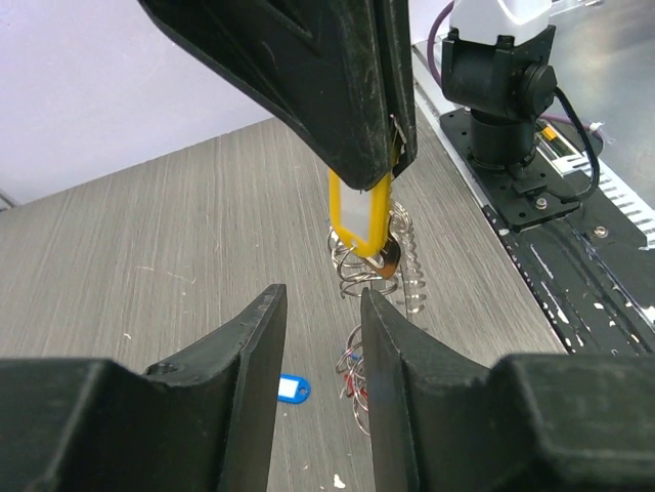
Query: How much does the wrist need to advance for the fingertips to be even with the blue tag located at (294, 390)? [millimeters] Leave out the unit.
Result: 41
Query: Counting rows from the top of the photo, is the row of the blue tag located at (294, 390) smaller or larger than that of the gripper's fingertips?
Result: Larger
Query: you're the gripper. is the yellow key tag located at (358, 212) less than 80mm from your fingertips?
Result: Yes
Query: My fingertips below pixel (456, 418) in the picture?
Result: No
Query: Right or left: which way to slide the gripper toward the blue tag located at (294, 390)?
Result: left
